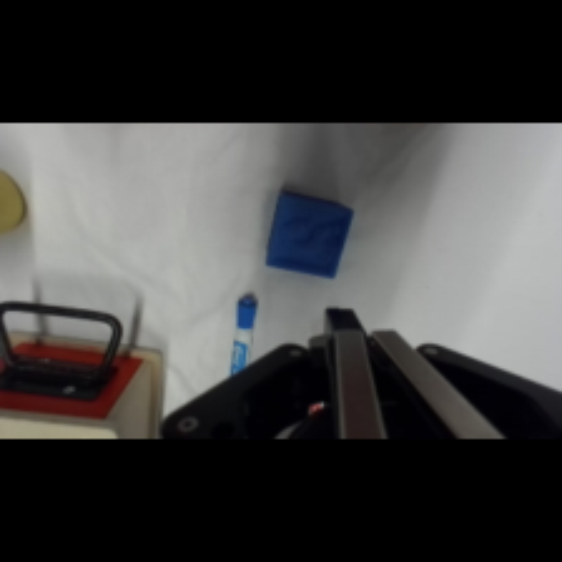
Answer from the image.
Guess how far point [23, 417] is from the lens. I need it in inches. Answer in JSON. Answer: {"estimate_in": 8.2}
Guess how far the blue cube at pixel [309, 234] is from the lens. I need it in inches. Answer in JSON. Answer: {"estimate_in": 8.8}
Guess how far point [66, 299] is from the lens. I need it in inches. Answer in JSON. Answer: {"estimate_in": 11.3}
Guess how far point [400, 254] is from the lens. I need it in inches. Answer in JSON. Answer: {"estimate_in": 11.0}
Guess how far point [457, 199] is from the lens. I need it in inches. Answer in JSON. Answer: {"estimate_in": 10.4}
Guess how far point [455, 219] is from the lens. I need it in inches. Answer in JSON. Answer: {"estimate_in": 10.7}
